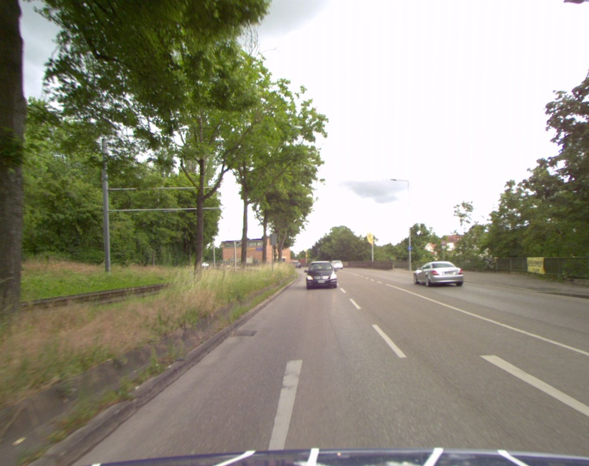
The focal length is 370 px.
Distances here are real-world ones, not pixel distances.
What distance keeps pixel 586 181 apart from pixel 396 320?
12522mm

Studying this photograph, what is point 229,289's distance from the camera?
36.8 feet

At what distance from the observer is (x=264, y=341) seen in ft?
25.9

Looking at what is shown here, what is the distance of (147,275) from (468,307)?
93.7 ft

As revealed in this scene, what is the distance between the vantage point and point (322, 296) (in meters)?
16.8

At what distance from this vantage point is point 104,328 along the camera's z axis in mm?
6136

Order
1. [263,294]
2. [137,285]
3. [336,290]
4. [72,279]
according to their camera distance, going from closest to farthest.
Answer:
1. [263,294]
2. [336,290]
3. [72,279]
4. [137,285]

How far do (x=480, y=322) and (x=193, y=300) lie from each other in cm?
711

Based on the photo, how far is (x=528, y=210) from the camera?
25417 mm

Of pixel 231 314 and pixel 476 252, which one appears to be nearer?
pixel 231 314

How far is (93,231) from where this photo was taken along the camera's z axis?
31.0 m

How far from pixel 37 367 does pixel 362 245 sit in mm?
73271

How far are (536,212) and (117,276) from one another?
32.9 meters

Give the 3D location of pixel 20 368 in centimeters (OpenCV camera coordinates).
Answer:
(-264, 131, 359)

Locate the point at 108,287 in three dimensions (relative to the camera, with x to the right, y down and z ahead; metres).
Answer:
(-12.48, 3.76, 25.20)

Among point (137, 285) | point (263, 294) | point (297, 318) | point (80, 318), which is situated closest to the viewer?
point (80, 318)

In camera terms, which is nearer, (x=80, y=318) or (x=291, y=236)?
(x=80, y=318)

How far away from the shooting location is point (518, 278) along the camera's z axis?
21.2 metres

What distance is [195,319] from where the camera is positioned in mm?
7366

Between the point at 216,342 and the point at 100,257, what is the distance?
93.1 ft

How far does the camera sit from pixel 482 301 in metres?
12.7

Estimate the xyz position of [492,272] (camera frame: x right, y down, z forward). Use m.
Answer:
(16.45, 3.26, 29.10)

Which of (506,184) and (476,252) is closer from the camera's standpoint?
(506,184)
